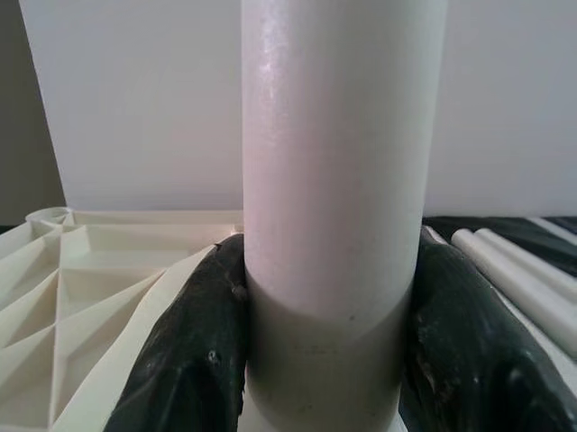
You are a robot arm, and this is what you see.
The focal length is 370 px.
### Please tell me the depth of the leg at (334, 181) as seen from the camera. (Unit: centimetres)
roughly 5.9 centimetres

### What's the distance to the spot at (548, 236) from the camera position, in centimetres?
roughly 51.8 centimetres

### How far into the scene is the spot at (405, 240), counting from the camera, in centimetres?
roughly 6.5 centimetres

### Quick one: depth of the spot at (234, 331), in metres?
roughly 0.064 metres

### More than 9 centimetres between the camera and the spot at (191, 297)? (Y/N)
N

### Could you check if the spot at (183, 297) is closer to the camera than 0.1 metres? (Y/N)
Y

